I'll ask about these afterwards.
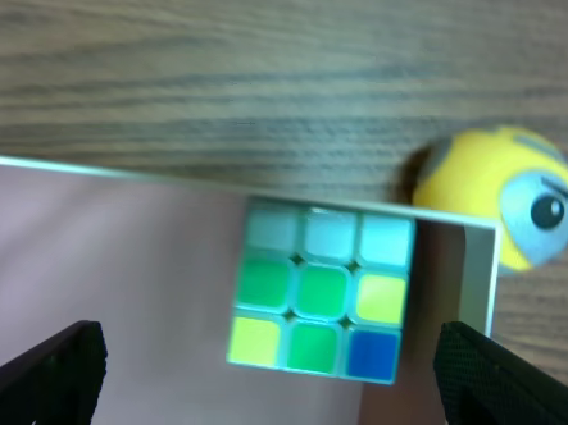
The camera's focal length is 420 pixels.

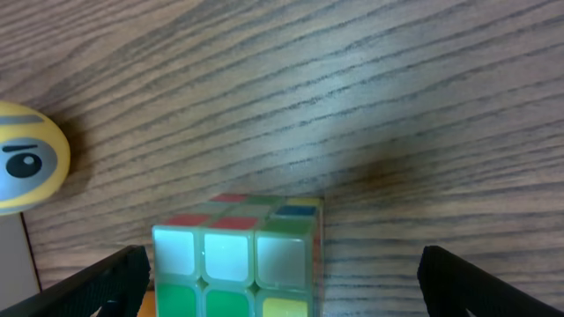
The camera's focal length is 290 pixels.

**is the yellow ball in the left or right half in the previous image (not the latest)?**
Right.

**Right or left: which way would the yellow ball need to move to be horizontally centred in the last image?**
Right.

